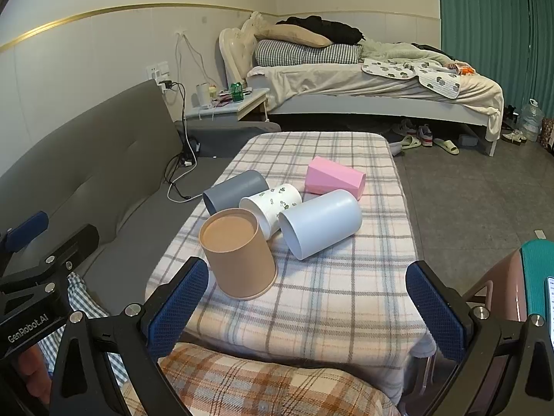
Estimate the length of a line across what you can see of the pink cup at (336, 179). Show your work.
True size ≈ 10.3 cm
Endpoints: (306, 173), (364, 185)
Size in pixels = √((364 - 306)² + (185 - 173)²) = 59 px
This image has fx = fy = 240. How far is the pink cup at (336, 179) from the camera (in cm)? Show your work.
Distance = focal length × true size / size in pixels = 240 × 10.3 / 59 = 41.9 cm
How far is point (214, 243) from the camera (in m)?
0.251
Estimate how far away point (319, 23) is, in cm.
158.6
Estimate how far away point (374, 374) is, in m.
0.208
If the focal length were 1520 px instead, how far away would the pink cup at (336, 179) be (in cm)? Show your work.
Distance = focal length × true size / size in pixels = 1520 × 10.3 / 59 = 265.4 cm
